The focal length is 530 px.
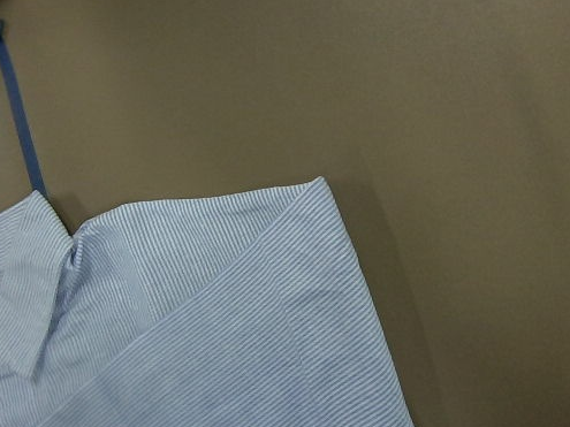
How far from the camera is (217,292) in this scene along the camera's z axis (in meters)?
0.330

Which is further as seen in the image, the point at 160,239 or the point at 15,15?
the point at 15,15

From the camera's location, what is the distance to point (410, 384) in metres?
0.299

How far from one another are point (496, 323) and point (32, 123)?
0.324 m

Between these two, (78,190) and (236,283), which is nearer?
(236,283)

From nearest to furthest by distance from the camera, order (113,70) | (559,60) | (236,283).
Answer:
(559,60) < (236,283) < (113,70)

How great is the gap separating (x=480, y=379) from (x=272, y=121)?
188mm

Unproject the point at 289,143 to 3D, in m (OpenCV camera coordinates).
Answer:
(0.003, -0.042, 0.318)

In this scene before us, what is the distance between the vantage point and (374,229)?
0.995 ft

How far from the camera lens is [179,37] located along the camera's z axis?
1.114 ft

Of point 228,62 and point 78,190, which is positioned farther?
point 78,190

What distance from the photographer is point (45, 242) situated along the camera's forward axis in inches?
14.12

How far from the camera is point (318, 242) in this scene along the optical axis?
0.996 feet

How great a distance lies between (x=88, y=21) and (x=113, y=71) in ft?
0.133

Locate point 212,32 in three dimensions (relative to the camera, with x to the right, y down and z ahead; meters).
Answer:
(-0.045, -0.114, 0.333)

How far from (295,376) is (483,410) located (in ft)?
0.345

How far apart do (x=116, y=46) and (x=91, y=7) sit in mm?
34

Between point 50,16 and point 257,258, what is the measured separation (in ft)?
0.727

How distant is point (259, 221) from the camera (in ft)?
1.056

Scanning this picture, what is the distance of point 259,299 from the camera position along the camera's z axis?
32.1 centimetres

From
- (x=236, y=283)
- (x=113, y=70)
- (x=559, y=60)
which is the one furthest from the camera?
(x=113, y=70)

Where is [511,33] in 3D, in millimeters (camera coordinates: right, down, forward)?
(124, -98, 280)

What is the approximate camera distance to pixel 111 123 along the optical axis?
35.5cm
